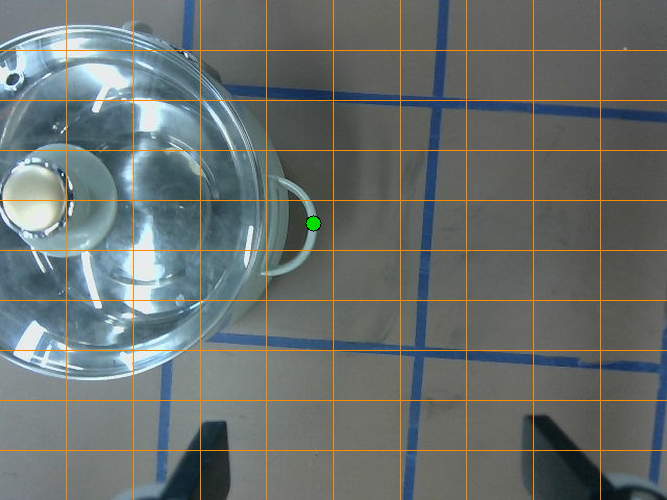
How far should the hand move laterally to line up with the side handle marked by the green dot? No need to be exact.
Left by 30 mm
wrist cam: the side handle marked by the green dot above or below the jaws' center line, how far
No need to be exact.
Up by 60 mm
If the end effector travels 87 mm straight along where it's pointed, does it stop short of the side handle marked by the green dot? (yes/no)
Yes
